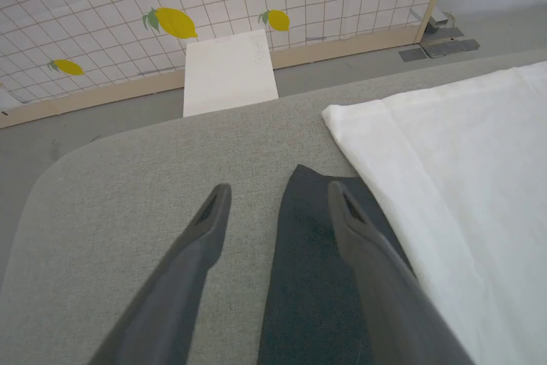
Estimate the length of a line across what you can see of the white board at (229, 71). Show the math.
Real size ≈ 22.0 cm
Endpoints: (184, 80), (271, 63)
Size in the image = √((271 - 184)² + (80 - 63)²) = 89 px
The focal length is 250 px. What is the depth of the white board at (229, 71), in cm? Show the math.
Depth = focal length · real size / size in the image = 250 · 22.0 / 89 = 61.8 cm
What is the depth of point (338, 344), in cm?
15.4
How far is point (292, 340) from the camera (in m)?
0.159
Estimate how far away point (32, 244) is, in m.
0.241
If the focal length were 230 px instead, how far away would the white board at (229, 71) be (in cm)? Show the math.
Depth = focal length · real size / size in the image = 230 · 22.0 / 89 = 56.9 cm
